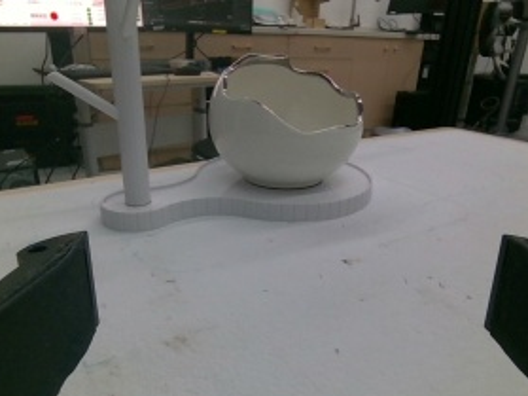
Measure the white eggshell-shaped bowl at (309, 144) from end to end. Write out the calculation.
Real span ~ 12.2 cm
Endpoints: (214, 92), (346, 158)
Apparent span = sqrt((346 - 214)**2 + (158 - 92)**2) = 148 px
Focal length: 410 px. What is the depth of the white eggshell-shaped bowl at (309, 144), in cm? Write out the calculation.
Depth = focal length * real span / apparent span = 410 * 12.2 / 148 = 33.8 cm
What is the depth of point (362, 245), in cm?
29.7
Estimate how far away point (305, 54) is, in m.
2.756
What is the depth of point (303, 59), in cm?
276.6
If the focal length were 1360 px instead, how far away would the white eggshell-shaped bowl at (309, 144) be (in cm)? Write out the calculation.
Depth = focal length * real span / apparent span = 1360 * 12.2 / 148 = 112.1 cm
